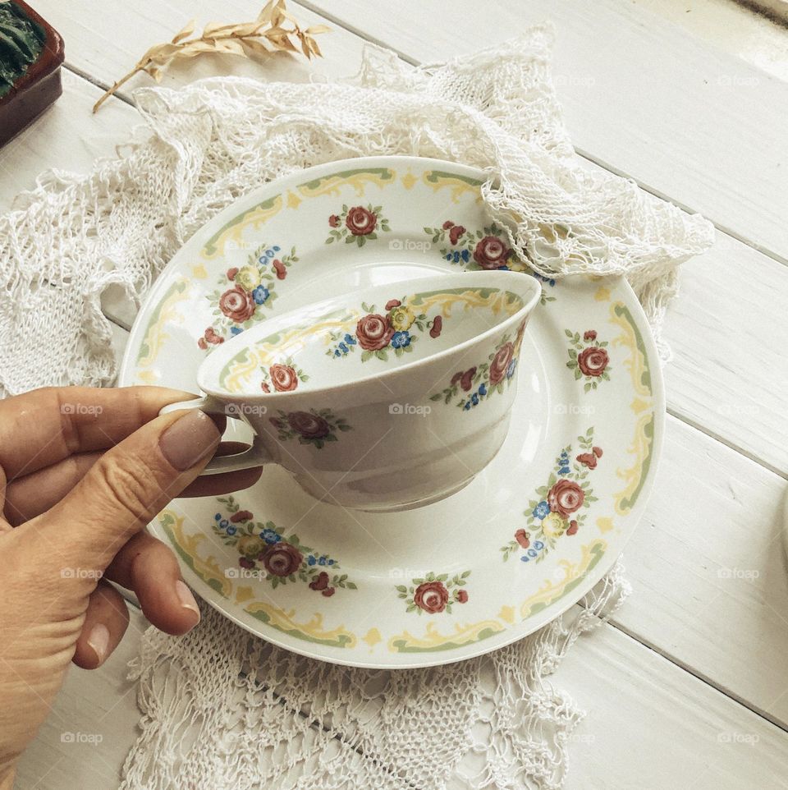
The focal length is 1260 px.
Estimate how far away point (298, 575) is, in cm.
36.4
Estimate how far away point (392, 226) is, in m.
0.39
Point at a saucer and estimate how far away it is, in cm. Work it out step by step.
Pixel: (460, 535)
Edge pixels: (238, 202), (550, 617)
Apparent span = sqrt((550 - 238)^2 + (617 - 202)^2) = 519 px
Physical span: about 15.2 cm
Depth = focal length * physical span / apparent span = 1260 * 15.2 / 519 = 36.9 cm
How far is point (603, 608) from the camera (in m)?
0.38
